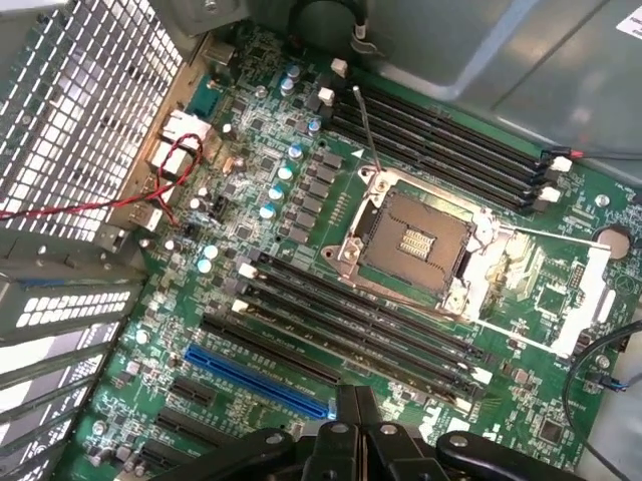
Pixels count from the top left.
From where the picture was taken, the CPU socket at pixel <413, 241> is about 24.7 centimetres away.
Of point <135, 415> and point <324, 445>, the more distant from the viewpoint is point <135, 415>.
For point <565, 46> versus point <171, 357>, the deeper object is point <171, 357>.
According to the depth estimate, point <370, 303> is 23.9 centimetres from the camera.
